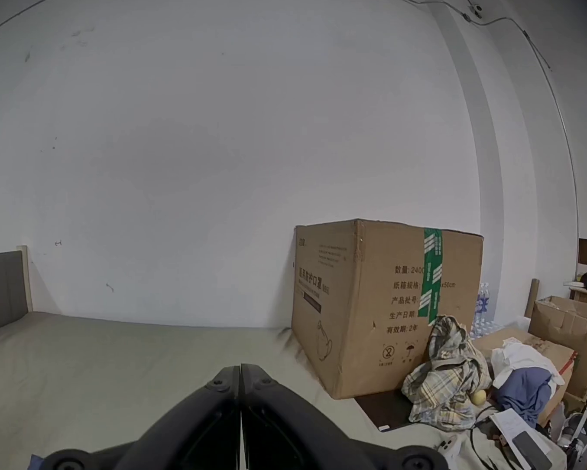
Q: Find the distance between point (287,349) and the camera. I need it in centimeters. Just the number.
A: 91.2
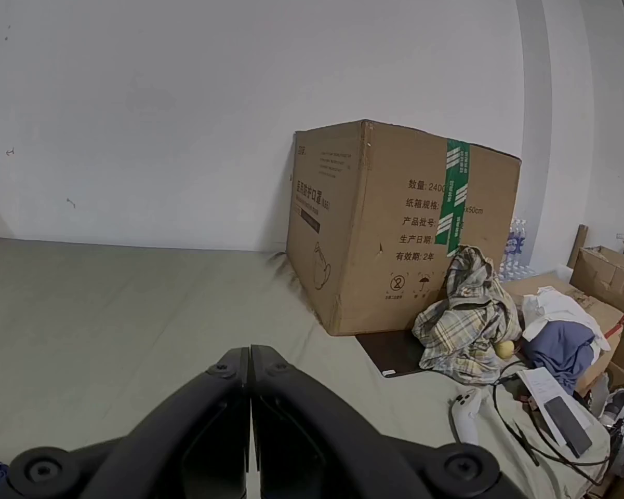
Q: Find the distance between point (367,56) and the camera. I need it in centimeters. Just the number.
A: 106.6
